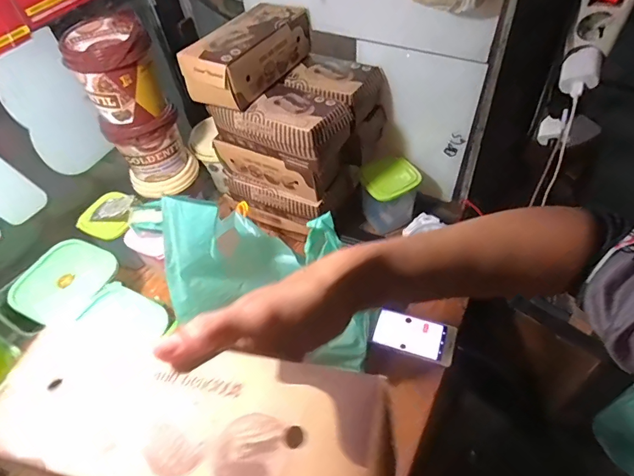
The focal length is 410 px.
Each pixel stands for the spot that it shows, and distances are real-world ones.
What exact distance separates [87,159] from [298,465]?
30.57 inches

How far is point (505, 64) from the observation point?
1.902ft

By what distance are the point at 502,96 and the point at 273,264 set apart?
1.420ft

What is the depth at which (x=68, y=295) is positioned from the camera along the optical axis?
0.681 meters

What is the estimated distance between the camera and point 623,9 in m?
0.445

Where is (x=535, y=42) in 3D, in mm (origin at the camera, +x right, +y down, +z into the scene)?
(281, -251, 530)

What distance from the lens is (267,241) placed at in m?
0.487

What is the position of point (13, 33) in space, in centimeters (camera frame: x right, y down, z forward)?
(-44.1, -29.7, 60.0)

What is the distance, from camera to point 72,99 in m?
0.705

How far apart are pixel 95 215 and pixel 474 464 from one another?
113.5 centimetres

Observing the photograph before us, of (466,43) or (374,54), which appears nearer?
(466,43)

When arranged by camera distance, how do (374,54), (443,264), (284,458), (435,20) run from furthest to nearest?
(374,54) → (435,20) → (443,264) → (284,458)

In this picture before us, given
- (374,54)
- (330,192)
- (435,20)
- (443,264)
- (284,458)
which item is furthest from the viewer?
(330,192)

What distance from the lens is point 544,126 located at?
57.7cm

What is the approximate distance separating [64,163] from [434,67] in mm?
654

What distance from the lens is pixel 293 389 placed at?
19.0 cm

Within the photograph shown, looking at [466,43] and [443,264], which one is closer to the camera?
[443,264]

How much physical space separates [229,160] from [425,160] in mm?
363

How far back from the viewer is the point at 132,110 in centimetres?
67.4

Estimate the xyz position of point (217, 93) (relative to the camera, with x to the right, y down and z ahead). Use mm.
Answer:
(-142, -207, 590)

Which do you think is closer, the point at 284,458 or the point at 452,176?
the point at 284,458

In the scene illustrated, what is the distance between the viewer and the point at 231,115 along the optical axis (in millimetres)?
628

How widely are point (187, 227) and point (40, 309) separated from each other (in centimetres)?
41.9
